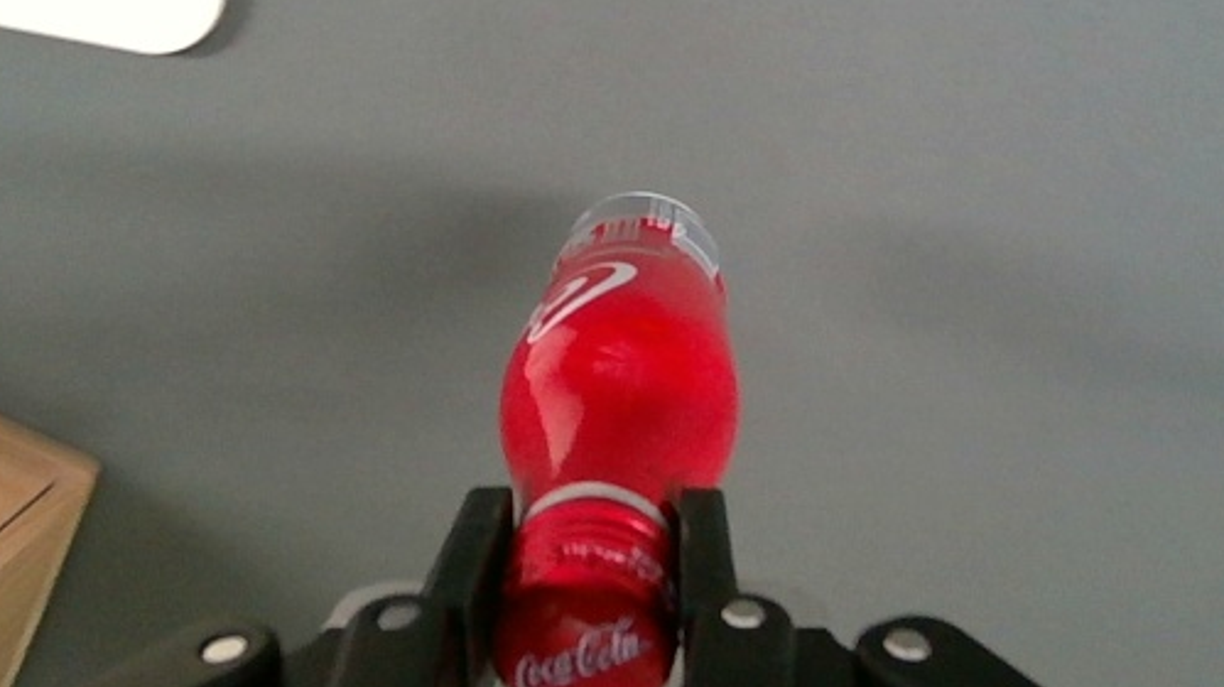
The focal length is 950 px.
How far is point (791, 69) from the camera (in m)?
0.46
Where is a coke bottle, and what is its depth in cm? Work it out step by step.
Position in the image: (621, 388)
Opposite edges: (507, 454), (725, 461)
Size in pixels = √((725 - 507)² + (461 - 454)²) = 218 px
True size ≈ 4.0 cm
Distance from the camera = focal length · true size / size in pixels = 950 · 4.0 / 218 = 17.4 cm
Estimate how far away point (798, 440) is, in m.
0.51
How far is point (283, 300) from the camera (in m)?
0.49
